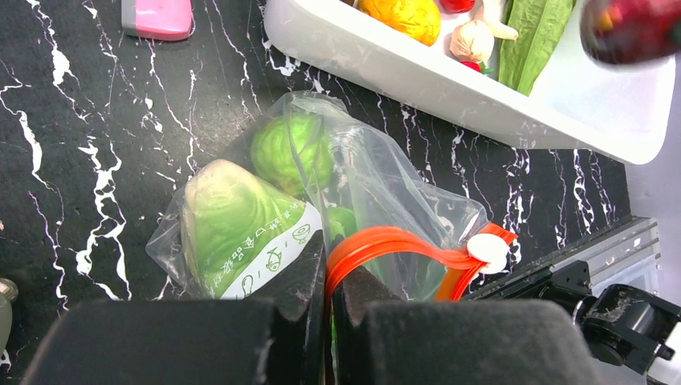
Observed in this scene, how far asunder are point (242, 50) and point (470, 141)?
0.293 m

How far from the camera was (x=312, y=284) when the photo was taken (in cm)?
8.8

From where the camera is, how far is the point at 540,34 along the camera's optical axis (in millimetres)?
399

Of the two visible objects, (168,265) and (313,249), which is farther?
(168,265)

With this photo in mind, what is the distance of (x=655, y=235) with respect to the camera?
59.8 cm

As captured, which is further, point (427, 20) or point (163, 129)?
point (427, 20)

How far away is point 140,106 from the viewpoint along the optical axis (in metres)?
0.301

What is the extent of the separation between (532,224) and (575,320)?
13.2 cm

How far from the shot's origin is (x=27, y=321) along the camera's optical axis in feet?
0.907

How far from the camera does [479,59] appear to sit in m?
0.399

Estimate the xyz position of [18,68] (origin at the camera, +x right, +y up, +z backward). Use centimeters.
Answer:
(-24.7, 10.0, -26.8)

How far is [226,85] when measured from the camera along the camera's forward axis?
0.327 metres

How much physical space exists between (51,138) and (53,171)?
27 mm

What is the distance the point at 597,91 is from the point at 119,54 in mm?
501

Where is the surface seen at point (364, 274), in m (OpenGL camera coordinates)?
(0.008, -0.022, -0.096)

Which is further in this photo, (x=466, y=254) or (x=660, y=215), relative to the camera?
(x=660, y=215)

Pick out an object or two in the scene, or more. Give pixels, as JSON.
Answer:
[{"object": "cabbage", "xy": [234, 228]}, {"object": "green ball", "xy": [290, 147]}, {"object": "zipper", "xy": [386, 241]}]

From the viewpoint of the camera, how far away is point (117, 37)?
0.958ft
